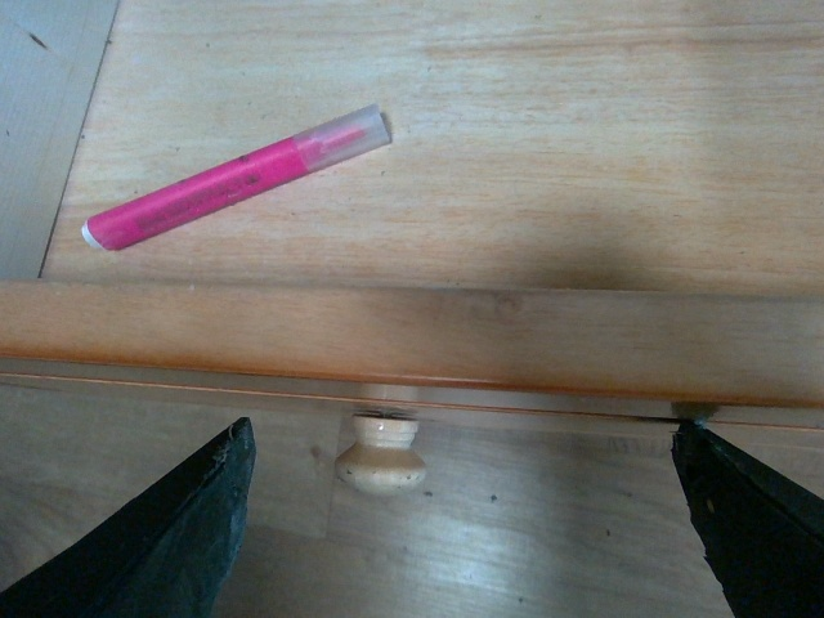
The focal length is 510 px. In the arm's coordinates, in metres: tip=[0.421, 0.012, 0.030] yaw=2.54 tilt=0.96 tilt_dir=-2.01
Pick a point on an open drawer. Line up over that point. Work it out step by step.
Open drawer: pixel (413, 345)
Where the gripper would land: (453, 430)
Error right in the picture ≈ -0.002 m
Error up in the picture ≈ 0.007 m
Picture right, in the arm's axes = (cos(yaw), sin(yaw)) = (cos(2.54), sin(2.54)) = (-0.824, 0.566)
Picture up, in the arm's axes = (-sin(yaw), cos(yaw)) = (-0.566, -0.824)
Move = error right × picture right + error up × picture up = -0.002 × (-0.824, 0.566) + 0.007 × (-0.566, -0.824) = (-0.002, -0.007) m
Goal = tip + move = (0.421, 0.012) + (-0.002, -0.007) = (0.419, 0.005) m
Distance to move = √((-0.002)² + (-0.007)²) = 0.007 m
Already lined up (within 0.02 m)? 0.007 < 0.02, so yes
